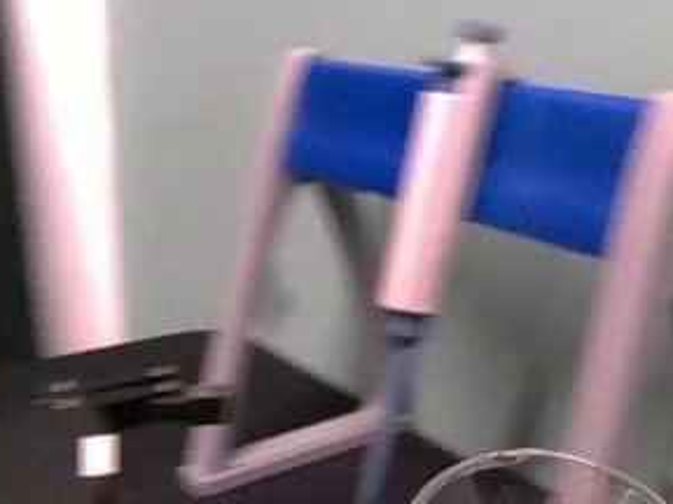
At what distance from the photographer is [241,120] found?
0.835 m

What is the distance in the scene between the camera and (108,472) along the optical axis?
14.44 inches

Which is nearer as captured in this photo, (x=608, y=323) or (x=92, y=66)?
(x=608, y=323)

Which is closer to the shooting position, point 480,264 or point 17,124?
point 480,264

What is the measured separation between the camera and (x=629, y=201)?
34.8 centimetres

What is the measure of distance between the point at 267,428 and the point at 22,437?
0.330 metres

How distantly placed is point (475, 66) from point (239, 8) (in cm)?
44.2

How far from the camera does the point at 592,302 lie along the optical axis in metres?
0.520

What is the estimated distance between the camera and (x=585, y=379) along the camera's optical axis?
36.0 cm

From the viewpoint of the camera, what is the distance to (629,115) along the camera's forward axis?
1.198ft

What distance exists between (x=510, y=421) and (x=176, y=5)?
0.535 m

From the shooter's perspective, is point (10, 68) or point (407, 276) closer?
point (407, 276)

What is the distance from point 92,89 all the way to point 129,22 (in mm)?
91

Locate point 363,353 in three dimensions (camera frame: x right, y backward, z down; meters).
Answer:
(0.023, -0.729, 0.080)

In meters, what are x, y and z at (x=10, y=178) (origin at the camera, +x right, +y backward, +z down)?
(-0.331, -1.020, -0.075)

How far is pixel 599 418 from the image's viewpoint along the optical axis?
0.352 m

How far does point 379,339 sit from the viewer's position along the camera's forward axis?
653mm

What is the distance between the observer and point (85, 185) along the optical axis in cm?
107.8

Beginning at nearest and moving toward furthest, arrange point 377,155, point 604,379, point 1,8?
point 604,379 → point 377,155 → point 1,8

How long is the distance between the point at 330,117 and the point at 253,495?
23.9 cm

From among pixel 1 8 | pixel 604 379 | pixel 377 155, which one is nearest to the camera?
pixel 604 379

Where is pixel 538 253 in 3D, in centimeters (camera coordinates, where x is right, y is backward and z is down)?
(12.3, -55.0, 0.1)

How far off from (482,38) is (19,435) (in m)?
0.252
